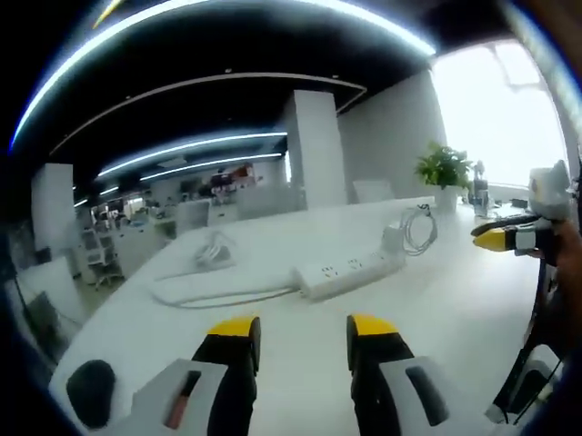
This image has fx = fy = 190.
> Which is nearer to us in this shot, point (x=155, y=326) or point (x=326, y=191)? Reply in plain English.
Going with point (x=155, y=326).
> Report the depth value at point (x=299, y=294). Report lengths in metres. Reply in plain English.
0.27 m.
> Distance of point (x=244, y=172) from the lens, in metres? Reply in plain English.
Around 4.39 m.
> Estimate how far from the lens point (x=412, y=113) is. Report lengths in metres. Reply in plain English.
Estimated at 2.09 m.
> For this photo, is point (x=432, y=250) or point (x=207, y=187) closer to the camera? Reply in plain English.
Point (x=432, y=250) is closest.
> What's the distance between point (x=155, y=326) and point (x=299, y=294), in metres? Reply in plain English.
That's roughly 0.22 m.
